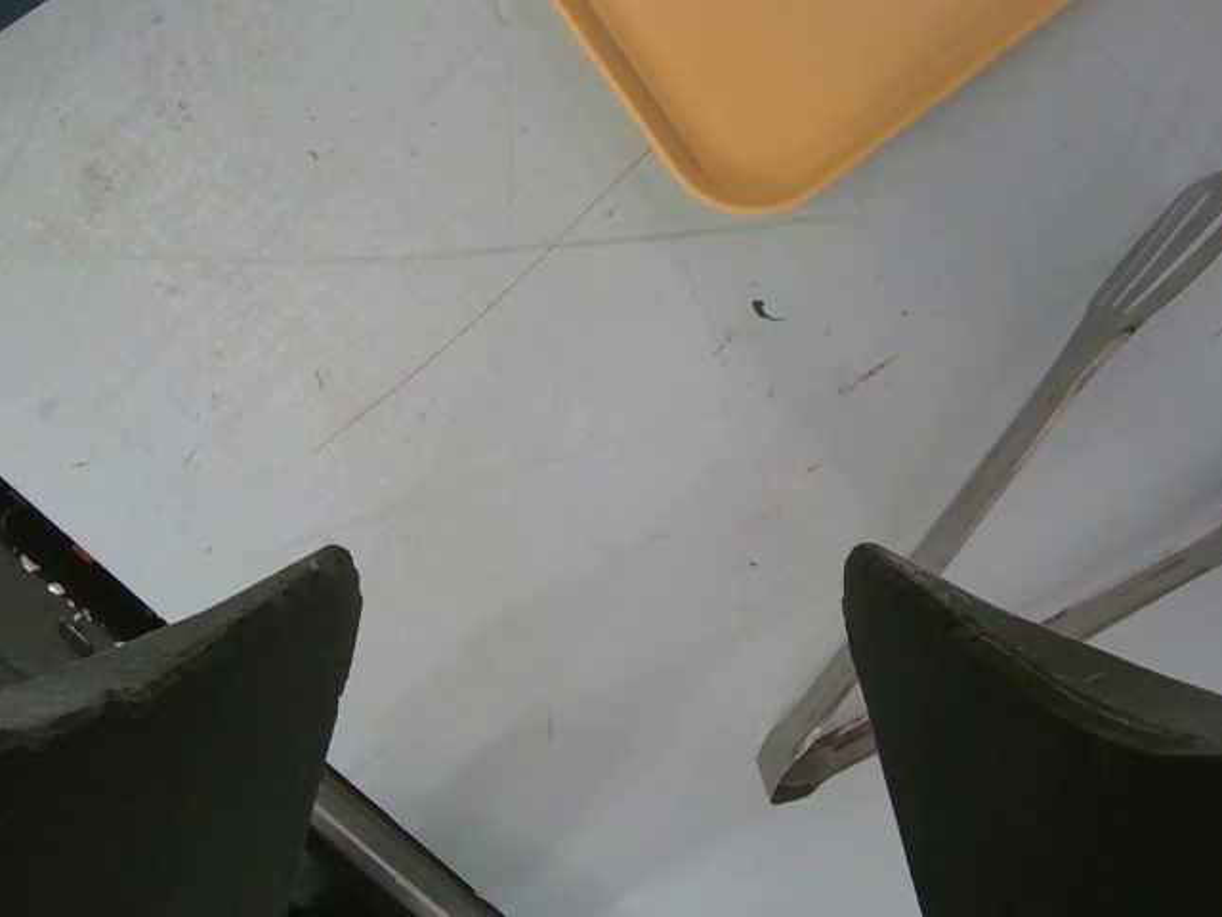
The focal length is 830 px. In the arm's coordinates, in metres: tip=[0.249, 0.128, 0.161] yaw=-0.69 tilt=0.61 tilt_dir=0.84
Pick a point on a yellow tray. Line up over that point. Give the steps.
Yellow tray: pixel (770, 86)
Going straight down, the gripper lands at: (588, 394)
Gap right in the picture: about 0.061 m
Gap up in the picture: about 0.104 m
Picture right, in the arm's axes = (cos(yaw), sin(yaw)) = (cos(-0.69), sin(-0.69)) = (0.771, -0.637)
Picture up, in the arm's axes = (-sin(yaw), cos(yaw)) = (0.637, 0.771)
Move = gap right * picture right + gap up * picture up = 0.061 * (0.771, -0.637) + 0.104 * (0.637, 0.771) = (0.113, 0.041) m
New position = tip + move = (0.249, 0.128) + (0.113, 0.041) = (0.362, 0.169) m
Length of the move = sqrt(0.113^2 + 0.041^2) = 0.120 m
Lined up to begin with (within 0.02 m)? 0.120 >= 0.02, so no
